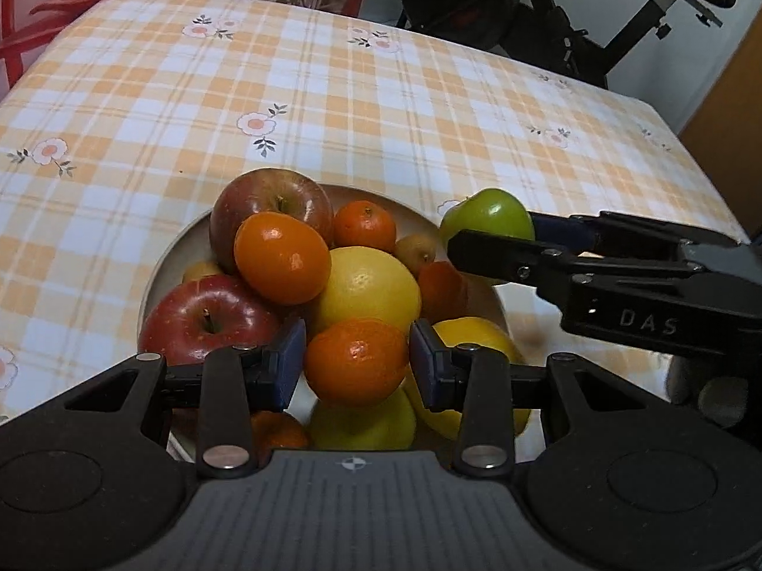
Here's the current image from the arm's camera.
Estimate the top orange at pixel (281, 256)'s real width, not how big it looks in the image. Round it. Best guess: 0.04 m.
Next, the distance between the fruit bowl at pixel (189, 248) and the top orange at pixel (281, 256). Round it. Approximately 0.08 m.
